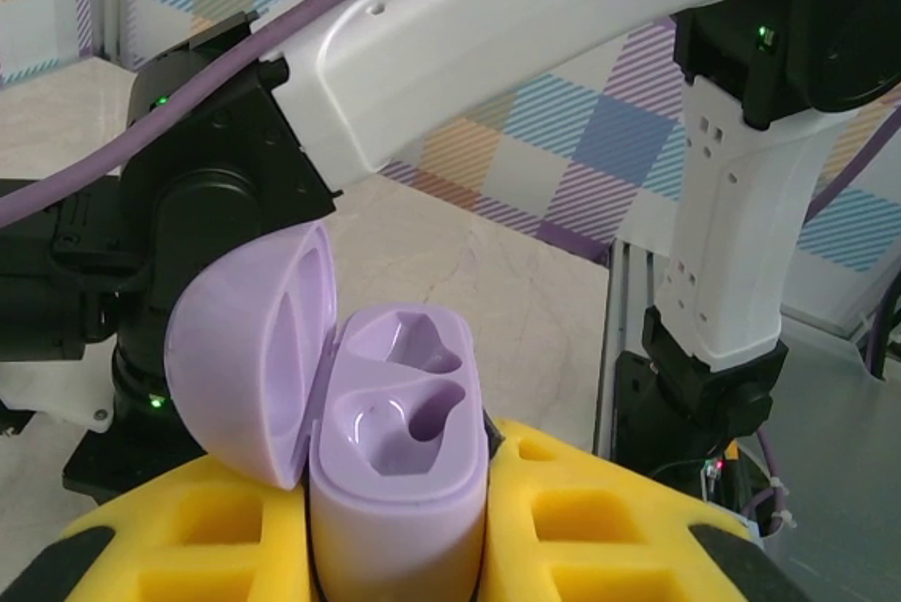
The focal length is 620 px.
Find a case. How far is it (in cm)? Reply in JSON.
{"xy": [392, 484], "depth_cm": 6.5}
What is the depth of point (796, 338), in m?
0.693
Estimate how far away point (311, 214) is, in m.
0.222
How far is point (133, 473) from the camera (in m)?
0.281
